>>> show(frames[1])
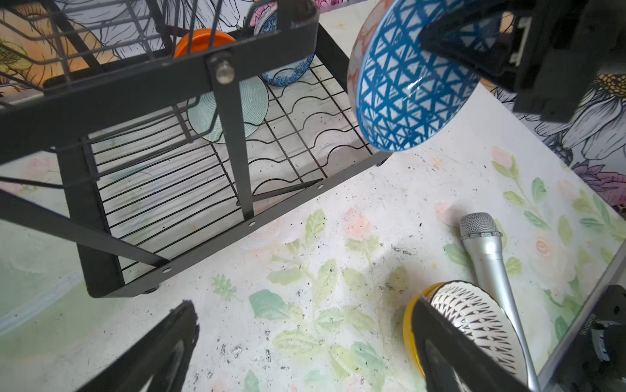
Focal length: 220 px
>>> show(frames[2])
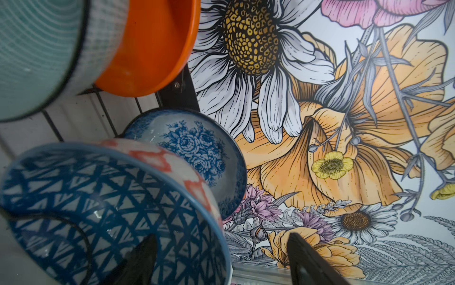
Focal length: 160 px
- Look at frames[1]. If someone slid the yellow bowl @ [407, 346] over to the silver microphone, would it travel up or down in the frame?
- Up
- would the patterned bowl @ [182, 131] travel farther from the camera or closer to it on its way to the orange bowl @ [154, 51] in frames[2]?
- Closer
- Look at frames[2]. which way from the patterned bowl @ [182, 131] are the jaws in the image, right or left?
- Right
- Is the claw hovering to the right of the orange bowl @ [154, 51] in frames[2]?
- Yes
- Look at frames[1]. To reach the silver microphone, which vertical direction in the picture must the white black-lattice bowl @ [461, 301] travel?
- Up
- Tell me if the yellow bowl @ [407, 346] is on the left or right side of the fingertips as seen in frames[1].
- Right
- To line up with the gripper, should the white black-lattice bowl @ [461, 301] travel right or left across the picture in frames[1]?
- Left
